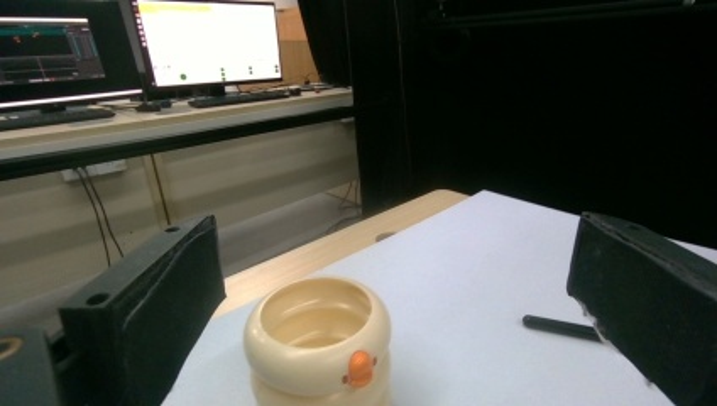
1. Say how far the makeup brush @ (x=560, y=327) is from the point at (x=410, y=376). Use feet.
0.5 feet
2. Say how far the point at (x=163, y=220) is from the point at (x=80, y=92). Use feet.
1.9 feet
3. Say how far the point at (x=320, y=224) is from the point at (x=680, y=310). Use feet.
6.7 feet
4. Say how far the point at (x=200, y=171) is from the point at (x=335, y=168). Use feet.
2.4 feet
5. Figure out the depth difference between the point at (x=80, y=92) and the closer makeup brush @ (x=560, y=327)
Use feet.
3.4 feet
6. The point at (x=680, y=310) — depth (feet)?
0.2 feet
